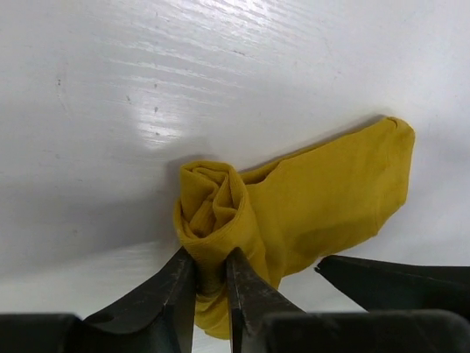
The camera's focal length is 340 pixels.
### Could you tell me how far to the left or right the yellow sock is from the fingers? In inches, please. A rough figure will do. Return JSON. Count right as positive.
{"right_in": 2}

### The yellow sock: still ahead of the fingertips after they advance 0.9 inches in the direction they face? Return JSON.
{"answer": true}

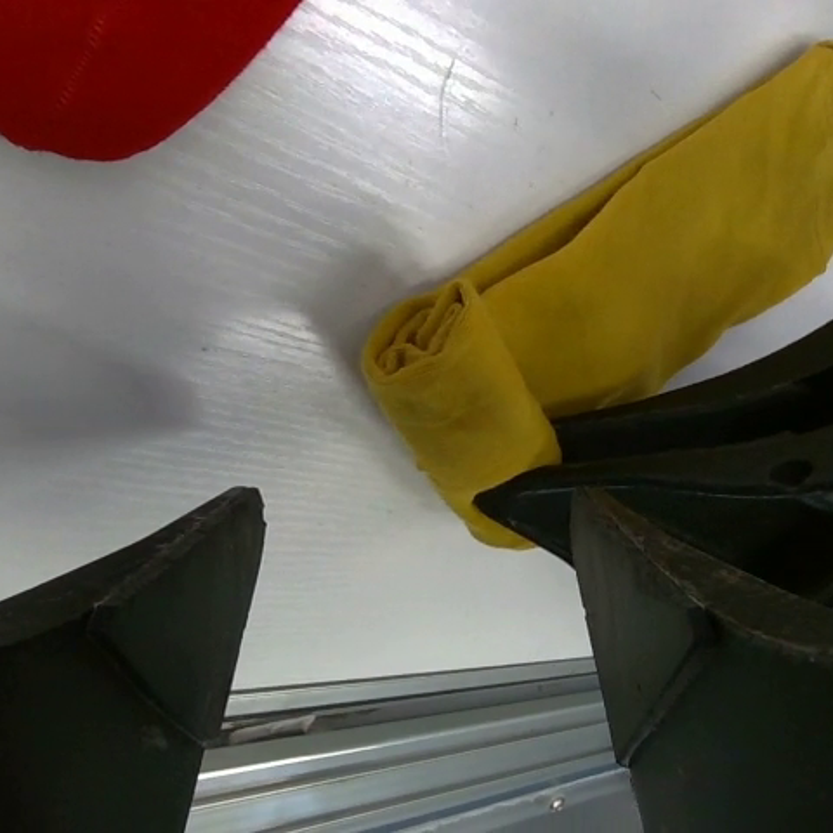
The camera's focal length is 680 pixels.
### Could you tell me how far to the left or right the red sock seen at 84,78 is from the fingers? In inches, please. A rough figure will do. Return JSON. Positive means right.
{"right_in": -2}

### The yellow sock seen at 613,290: still ahead of the fingertips after they advance 4 inches in the direction they face? Return JSON.
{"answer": false}

